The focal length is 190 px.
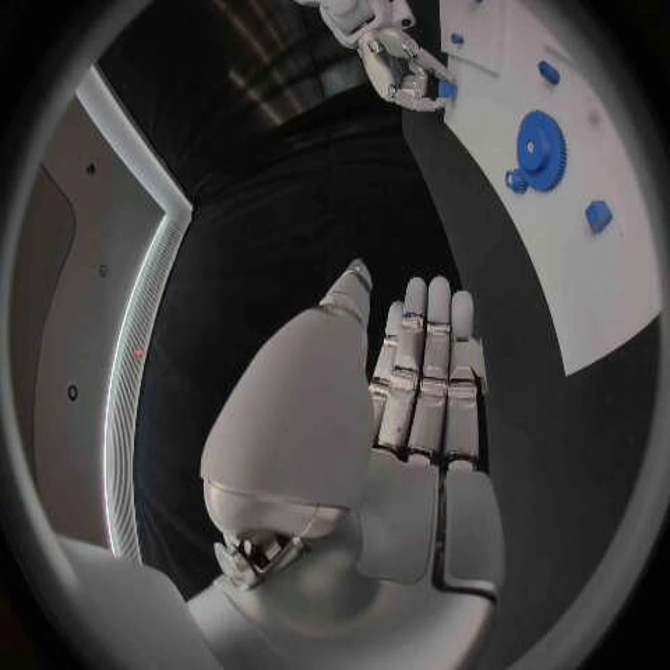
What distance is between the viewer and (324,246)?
76.0 centimetres

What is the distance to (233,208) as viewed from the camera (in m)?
1.067

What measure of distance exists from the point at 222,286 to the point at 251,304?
246mm

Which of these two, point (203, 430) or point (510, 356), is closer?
point (510, 356)

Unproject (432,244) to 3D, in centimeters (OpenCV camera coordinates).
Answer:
(32.8, -25.5, 59.5)

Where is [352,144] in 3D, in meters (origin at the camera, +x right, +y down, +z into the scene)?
(0.090, -0.987, 0.996)

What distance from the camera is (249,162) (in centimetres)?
110.6

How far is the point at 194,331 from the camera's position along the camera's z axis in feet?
2.628

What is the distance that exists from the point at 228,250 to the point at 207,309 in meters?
0.296

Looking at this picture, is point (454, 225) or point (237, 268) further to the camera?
point (237, 268)

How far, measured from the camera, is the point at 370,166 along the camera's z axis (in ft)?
2.875

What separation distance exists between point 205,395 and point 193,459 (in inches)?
9.31

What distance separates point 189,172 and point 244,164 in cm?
45.3

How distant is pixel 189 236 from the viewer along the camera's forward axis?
1.139 meters

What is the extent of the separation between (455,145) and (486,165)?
0.360 feet

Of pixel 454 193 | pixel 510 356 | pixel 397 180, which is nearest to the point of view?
pixel 510 356

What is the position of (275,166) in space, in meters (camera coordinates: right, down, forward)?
(-0.446, -0.962, 1.114)

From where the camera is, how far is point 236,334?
2.404 feet

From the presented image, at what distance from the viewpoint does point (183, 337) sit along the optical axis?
812mm

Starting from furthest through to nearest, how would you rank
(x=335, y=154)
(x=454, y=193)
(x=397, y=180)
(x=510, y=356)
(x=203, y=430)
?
(x=335, y=154) > (x=397, y=180) > (x=203, y=430) > (x=454, y=193) > (x=510, y=356)

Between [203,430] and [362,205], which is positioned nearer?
[203,430]

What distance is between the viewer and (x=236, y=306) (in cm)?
77.9

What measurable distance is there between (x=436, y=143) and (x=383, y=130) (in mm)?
873
